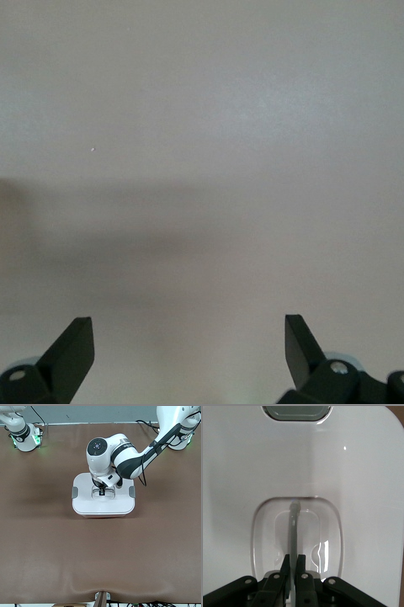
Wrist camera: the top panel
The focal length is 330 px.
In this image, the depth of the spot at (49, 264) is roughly 60.2 cm.
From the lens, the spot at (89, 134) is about 55.5 cm away.
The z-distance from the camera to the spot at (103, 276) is 60.1 cm.
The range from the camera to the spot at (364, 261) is 56.8 cm.
